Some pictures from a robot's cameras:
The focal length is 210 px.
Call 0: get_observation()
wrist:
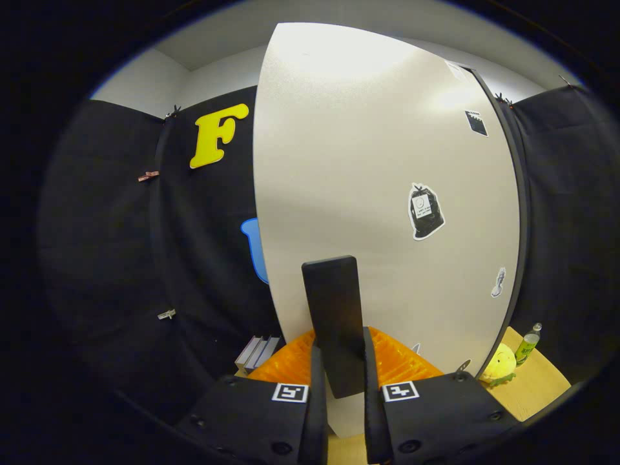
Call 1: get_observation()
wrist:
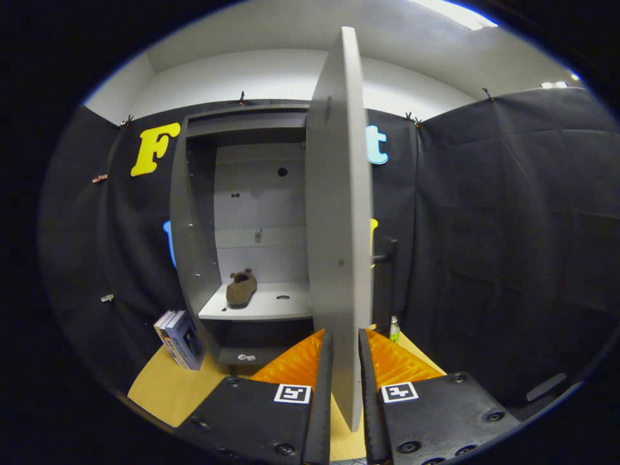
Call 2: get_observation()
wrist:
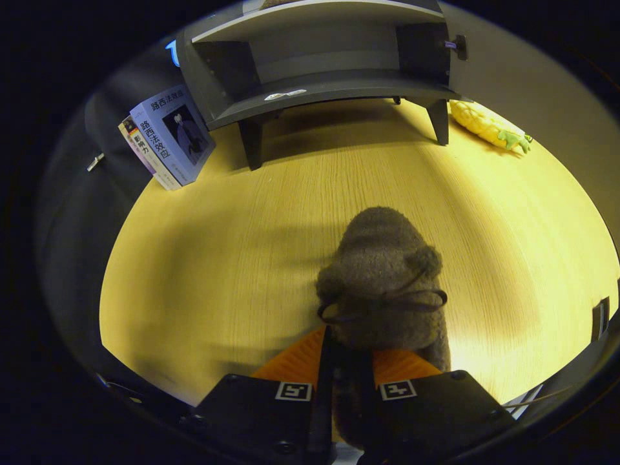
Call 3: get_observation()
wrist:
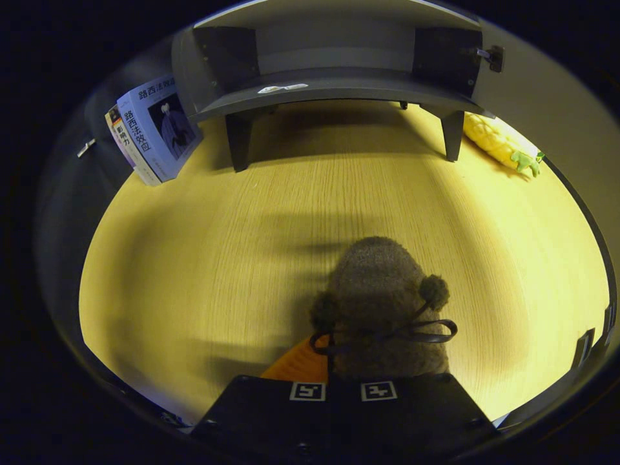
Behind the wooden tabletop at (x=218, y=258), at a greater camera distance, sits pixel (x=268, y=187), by 0.05 m.
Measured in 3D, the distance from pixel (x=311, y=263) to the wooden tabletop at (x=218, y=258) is 0.10 m.
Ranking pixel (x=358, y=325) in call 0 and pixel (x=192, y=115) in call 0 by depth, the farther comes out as pixel (x=192, y=115) in call 0.
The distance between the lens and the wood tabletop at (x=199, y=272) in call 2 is 0.24 m.
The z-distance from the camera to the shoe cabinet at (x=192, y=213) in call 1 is 0.54 m.
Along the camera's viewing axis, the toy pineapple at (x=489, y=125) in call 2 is 0.21 m out.
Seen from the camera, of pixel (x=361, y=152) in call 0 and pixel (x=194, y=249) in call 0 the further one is pixel (x=194, y=249) in call 0.
